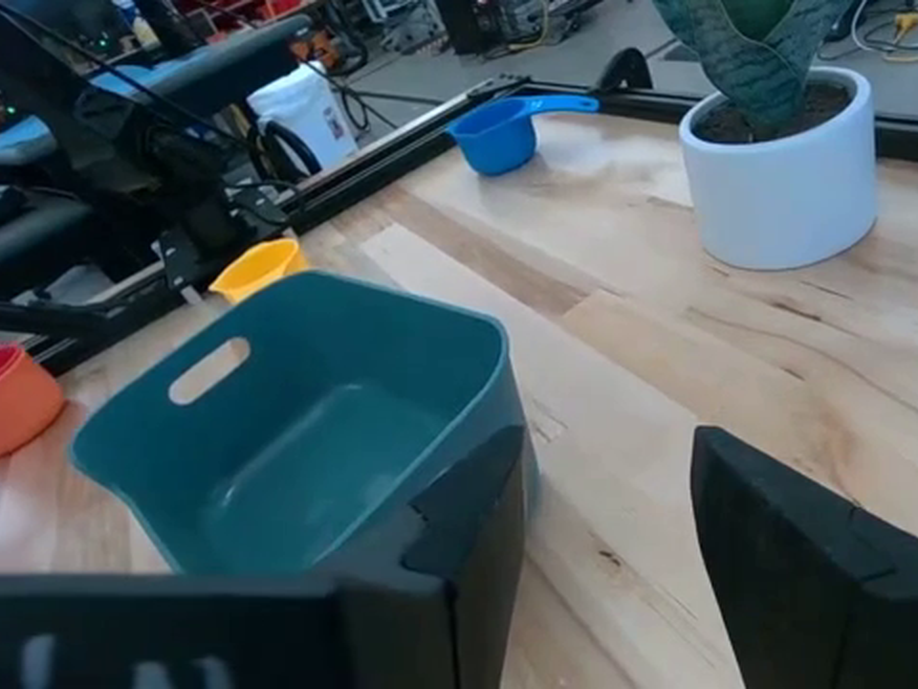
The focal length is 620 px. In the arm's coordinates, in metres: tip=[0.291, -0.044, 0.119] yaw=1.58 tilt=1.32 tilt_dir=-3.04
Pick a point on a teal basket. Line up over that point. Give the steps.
Teal basket: pixel (253, 469)
Spot straight below the gripper: below the image
Error right in the image ≈ -0.234 m
Error up in the image ≈ 0.167 m
Image right, in the arm's axes = (cos(yaw), sin(yaw)) = (cos(1.58), sin(1.58)) = (-0.009, 1.000)
Image up, in the arm's axes = (-sin(yaw), cos(yaw)) = (-1.000, -0.009)
Move = error right × image right + error up × image up = -0.234 × (-0.009, 1.000) + 0.167 × (-1.000, -0.009) = (-0.165, -0.236) m
Goal = tip + move = (0.291, -0.044) + (-0.165, -0.236) = (0.126, -0.280) m
Length of the move = √((-0.165)² + (-0.236)²) = 0.288 m
Lined up before the move (within 0.02 m)? 0.288 ≥ 0.02, so no
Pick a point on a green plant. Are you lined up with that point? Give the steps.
Green plant: pixel (756, 39)
Spot straight below the gripper: below the image
Error right in the image ≈ 0.089 m
Error up in the image ≈ 0.241 m
Image right, in the arm's axes = (cos(yaw), sin(yaw)) = (cos(1.58), sin(1.58)) = (-0.009, 1.000)
Image up, in the arm's axes = (-sin(yaw), cos(yaw)) = (-1.000, -0.009)
Move = error right × image right + error up × image up = 0.089 × (-0.009, 1.000) + 0.241 × (-1.000, -0.009) = (-0.242, 0.087) m
Goal = tip + move = (0.291, -0.044) + (-0.242, 0.087) = (0.049, 0.043) m
Length of the move = √((-0.242)² + 0.087²) = 0.257 m
Lined up (within 0.02 m)? 0.257 ≥ 0.02, so no
